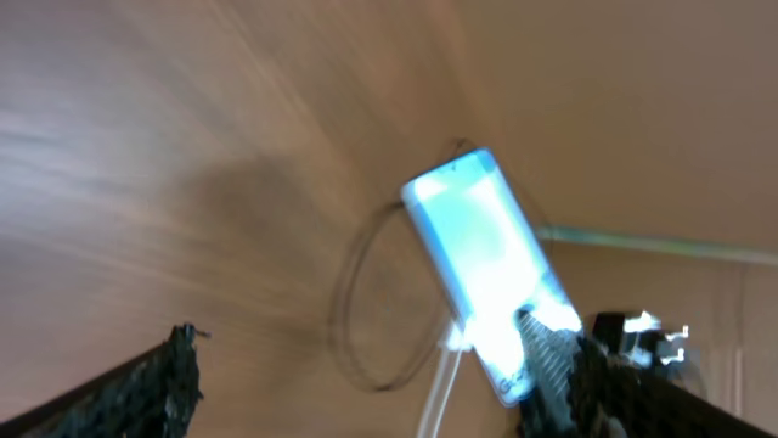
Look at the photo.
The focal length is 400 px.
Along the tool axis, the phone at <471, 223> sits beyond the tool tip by 6.3 in.
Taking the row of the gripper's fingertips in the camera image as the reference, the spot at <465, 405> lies below it.
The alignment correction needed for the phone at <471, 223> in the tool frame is 2.1 in right and 1.7 in down.
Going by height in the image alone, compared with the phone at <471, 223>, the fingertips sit lower.
